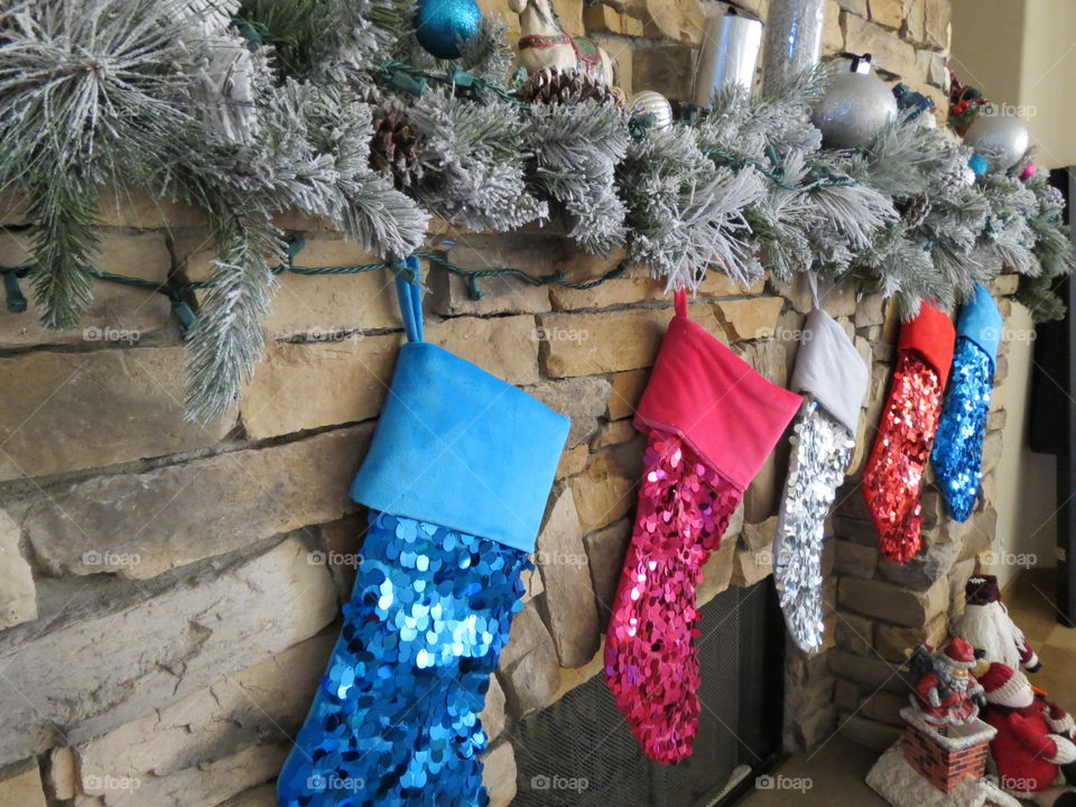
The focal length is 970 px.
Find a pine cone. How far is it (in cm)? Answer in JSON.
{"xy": [566, 87], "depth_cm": 83.1}
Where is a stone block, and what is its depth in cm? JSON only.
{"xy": [202, 507], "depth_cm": 76.4}
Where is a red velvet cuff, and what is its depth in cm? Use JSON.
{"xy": [713, 400], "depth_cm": 110.9}
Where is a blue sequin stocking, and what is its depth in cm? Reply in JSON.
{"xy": [963, 428], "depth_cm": 167.0}
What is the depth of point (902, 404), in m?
1.550
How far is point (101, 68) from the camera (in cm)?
54.7
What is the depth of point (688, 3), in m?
1.193
